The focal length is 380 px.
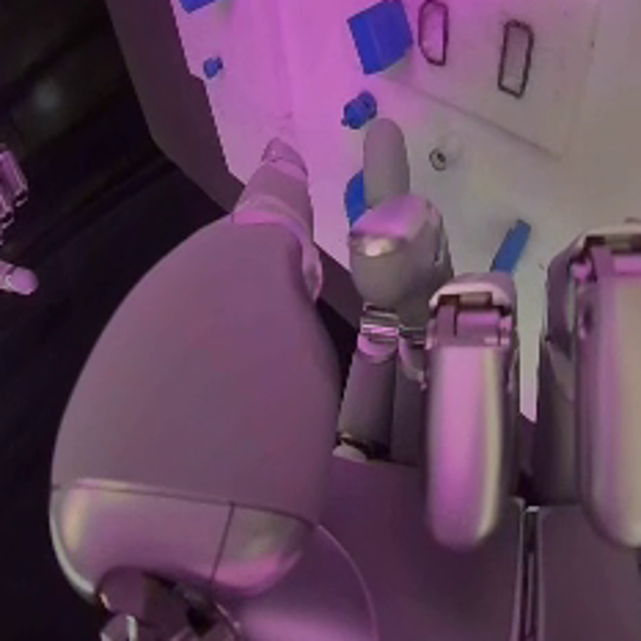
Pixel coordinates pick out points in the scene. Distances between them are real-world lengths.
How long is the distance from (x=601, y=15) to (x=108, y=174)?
1380 millimetres

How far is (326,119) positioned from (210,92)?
174 millimetres

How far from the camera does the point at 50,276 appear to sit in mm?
956

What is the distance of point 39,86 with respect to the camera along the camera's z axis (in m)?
0.876

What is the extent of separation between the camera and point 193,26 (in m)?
0.266

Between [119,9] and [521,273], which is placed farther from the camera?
[119,9]

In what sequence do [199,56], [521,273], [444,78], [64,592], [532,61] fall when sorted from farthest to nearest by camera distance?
[64,592] → [199,56] → [521,273] → [444,78] → [532,61]

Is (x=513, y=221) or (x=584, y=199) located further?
(x=513, y=221)

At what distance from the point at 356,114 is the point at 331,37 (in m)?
0.041

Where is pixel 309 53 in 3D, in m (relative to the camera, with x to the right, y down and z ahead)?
(-0.007, -0.131, 0.207)

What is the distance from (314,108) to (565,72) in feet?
0.541

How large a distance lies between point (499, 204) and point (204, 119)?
1.125 ft

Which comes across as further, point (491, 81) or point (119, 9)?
point (119, 9)

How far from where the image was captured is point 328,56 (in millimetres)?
197

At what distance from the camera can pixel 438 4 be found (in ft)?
0.407

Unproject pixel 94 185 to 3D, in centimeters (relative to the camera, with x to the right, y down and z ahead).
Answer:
(-78.2, -34.6, 111.8)

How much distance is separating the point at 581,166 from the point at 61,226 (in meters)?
1.367

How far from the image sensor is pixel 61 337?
2.718ft

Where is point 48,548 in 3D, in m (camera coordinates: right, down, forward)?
(-0.516, 0.374, 0.577)

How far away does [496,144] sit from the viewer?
0.151 metres

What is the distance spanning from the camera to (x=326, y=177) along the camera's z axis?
26.8 cm

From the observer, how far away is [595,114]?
0.109m

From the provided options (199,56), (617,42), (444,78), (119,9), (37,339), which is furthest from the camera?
(37,339)
